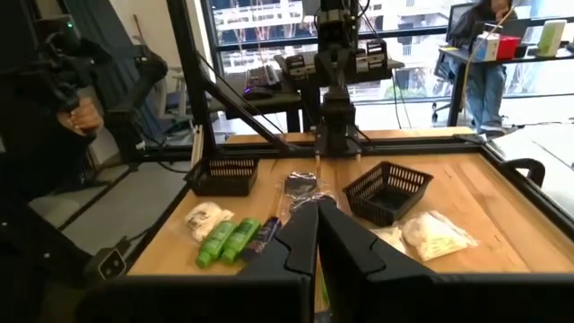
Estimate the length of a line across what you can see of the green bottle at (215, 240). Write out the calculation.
Physical span: about 9.5 cm
Edges: (201, 267), (226, 220)
Span in pixels = sqrt((226 - 201)^2 + (267 - 220)^2) = 53 px
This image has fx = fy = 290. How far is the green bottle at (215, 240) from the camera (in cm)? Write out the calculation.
Distance from the camera = focal length * physical span / span in pixels = 290 * 9.5 / 53 = 52.0 cm
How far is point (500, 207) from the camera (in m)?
0.55
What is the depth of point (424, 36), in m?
3.11
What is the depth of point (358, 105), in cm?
350.6
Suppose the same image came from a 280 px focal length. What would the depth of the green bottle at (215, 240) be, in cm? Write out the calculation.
Distance from the camera = focal length * physical span / span in pixels = 280 * 9.5 / 53 = 50.2 cm
